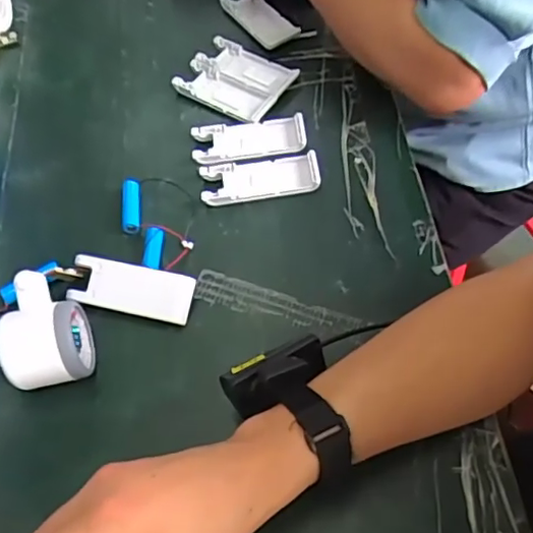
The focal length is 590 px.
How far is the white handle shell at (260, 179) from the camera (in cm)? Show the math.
Endpoints: (200, 193), (320, 174)
True size: about 10.8 cm
Apparent size = sqrt((320 - 200)^2 + (193 - 174)^2) = 121 px
Depth = focal length * true size / apparent size = 590 * 10.8 / 121 = 52.7 cm
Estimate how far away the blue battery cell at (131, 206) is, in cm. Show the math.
Endpoints: (131, 178), (131, 234)
True size: about 4.9 cm
Apparent size = 234 - 178 = 56 px
Depth = focal length * true size / apparent size = 590 * 4.9 / 56 = 51.6 cm
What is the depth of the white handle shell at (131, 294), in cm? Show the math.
Endpoints: (75, 265), (194, 291)
True size: about 9.8 cm
Apparent size = sqrt((194 - 75)^2 + (291 - 265)^2) = 122 px
Depth = focal length * true size / apparent size = 590 * 9.8 / 122 = 47.4 cm
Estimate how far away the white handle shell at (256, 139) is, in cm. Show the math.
Endpoints: (192, 150), (306, 134)
True size: about 10.6 cm
Apparent size = sqrt((306 - 192)^2 + (150 - 134)^2) = 115 px
Depth = focal length * true size / apparent size = 590 * 10.6 / 115 = 54.4 cm
